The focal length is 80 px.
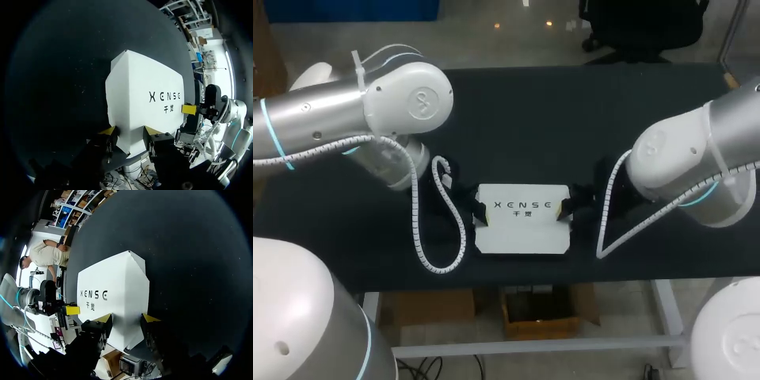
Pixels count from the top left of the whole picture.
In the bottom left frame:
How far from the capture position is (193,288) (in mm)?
83

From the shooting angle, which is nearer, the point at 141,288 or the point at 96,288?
the point at 141,288

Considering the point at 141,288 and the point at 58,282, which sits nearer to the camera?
the point at 141,288

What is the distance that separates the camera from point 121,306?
100mm

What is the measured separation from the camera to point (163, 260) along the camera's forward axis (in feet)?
0.369

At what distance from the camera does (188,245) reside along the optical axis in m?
0.086

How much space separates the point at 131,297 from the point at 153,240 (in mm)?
102

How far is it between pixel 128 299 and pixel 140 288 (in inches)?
0.84

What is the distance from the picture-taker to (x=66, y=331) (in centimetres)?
193.1

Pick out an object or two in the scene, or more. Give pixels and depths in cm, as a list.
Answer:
- box [110, 293]: 11.5 cm

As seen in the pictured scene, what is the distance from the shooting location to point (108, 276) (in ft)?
0.394

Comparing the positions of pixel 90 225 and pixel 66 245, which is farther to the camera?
pixel 66 245

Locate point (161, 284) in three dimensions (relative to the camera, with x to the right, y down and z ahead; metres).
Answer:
(0.049, -0.001, 0.113)

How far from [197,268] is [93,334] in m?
0.142

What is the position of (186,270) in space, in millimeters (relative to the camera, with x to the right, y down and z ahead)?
(79, -19, 90)

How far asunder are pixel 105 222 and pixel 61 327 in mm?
1474

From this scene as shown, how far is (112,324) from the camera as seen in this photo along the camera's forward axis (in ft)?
0.355

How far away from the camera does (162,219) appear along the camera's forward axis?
0.361 ft
